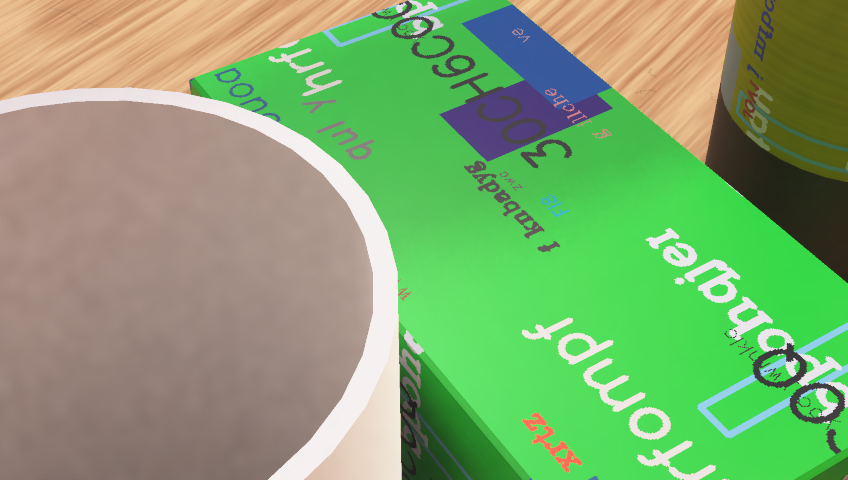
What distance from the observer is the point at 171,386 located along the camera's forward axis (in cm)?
23.5

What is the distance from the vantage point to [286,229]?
196mm

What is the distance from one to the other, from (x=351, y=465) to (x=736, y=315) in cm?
7.6

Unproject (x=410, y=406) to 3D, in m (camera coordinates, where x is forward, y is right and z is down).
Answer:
(0.211, -0.002, 0.026)

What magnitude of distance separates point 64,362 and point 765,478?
0.115m

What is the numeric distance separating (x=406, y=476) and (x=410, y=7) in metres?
0.093

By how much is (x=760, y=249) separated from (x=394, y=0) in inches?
8.26

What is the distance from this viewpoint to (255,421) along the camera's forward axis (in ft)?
0.776

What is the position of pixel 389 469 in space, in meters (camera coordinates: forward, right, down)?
(0.170, -0.004, 0.029)

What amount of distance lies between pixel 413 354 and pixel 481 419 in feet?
0.056

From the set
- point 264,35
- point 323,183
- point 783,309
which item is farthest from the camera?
point 264,35

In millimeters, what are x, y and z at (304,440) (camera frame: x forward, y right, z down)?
(231, -21, 35)

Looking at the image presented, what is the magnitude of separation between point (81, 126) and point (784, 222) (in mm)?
165

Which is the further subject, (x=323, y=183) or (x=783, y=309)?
(x=783, y=309)

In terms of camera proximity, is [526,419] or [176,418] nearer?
[526,419]

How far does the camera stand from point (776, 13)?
27.0cm

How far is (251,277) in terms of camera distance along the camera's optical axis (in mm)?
209

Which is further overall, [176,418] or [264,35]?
[264,35]

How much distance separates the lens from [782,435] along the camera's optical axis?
187 mm

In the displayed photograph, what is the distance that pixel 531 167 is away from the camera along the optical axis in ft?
0.748

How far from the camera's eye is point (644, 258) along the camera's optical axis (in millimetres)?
212

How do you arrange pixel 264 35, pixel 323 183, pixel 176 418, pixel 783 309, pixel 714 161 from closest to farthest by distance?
1. pixel 323 183
2. pixel 783 309
3. pixel 176 418
4. pixel 714 161
5. pixel 264 35

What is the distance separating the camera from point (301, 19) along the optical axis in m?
0.394
